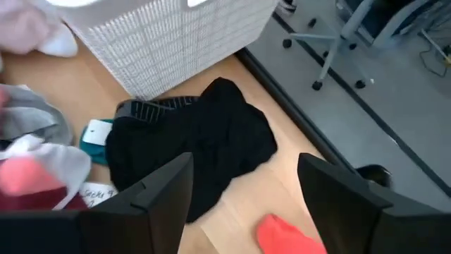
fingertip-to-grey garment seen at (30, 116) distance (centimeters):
32
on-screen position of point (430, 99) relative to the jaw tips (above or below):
above
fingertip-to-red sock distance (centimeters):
26
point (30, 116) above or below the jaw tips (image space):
above
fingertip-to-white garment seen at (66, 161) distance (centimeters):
24
